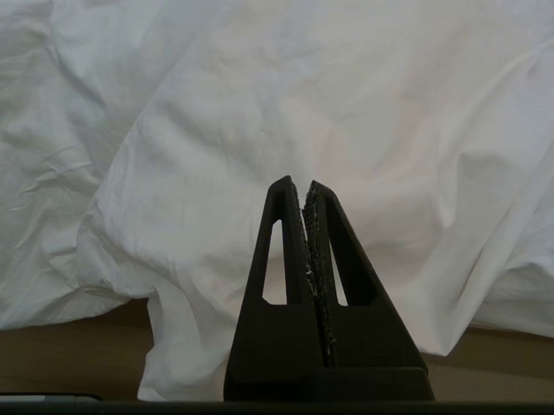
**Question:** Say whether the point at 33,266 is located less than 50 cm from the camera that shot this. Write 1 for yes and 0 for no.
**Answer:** 1

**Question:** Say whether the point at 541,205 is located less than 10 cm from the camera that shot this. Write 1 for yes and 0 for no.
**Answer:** 0

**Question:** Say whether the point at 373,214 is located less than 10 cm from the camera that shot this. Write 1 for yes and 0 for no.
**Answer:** 0

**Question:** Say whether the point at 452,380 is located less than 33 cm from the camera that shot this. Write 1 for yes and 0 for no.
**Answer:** 0

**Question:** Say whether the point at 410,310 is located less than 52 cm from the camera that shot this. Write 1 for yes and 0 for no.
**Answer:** 1

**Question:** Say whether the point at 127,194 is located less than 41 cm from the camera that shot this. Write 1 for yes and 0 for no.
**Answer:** 1

